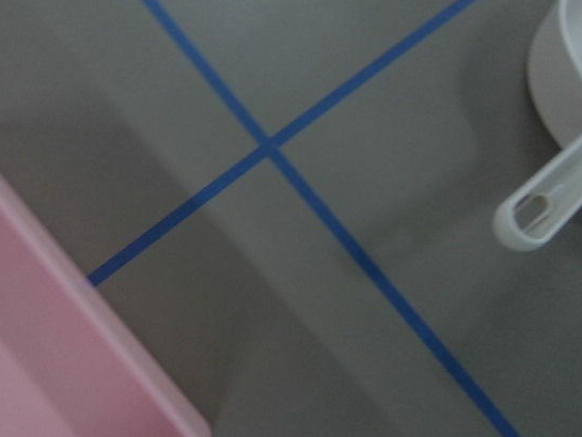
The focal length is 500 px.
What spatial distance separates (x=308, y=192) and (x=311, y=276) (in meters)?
0.062

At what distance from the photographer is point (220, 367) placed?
33.3cm

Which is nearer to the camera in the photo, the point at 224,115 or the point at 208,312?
the point at 208,312

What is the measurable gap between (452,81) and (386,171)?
0.095 metres

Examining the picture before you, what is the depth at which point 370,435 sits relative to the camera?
331 millimetres

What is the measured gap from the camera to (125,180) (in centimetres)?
36.1

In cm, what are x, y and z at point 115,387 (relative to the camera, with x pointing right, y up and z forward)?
(-11.5, -11.1, 32.0)

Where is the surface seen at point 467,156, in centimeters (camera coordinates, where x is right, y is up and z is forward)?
(13.5, 4.8, 38.8)

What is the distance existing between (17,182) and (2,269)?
6.5 centimetres

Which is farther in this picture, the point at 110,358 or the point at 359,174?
the point at 359,174

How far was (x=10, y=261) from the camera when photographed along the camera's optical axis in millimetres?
333

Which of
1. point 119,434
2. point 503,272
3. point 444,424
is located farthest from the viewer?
point 503,272

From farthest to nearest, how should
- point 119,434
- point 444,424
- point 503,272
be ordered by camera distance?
1. point 503,272
2. point 444,424
3. point 119,434

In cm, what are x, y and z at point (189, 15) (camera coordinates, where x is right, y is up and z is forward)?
(-8.1, 16.1, 39.9)

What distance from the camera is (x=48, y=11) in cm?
38.9

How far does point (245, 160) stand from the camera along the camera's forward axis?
373 mm

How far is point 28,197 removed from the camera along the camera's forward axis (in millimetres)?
351

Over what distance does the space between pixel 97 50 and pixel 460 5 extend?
29.6 centimetres

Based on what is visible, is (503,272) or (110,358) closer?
(110,358)

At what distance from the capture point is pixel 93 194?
35.6 centimetres

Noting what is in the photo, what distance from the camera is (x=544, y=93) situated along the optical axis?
1.275 feet

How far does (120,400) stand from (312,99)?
0.257m

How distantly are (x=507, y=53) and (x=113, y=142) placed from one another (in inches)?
12.62
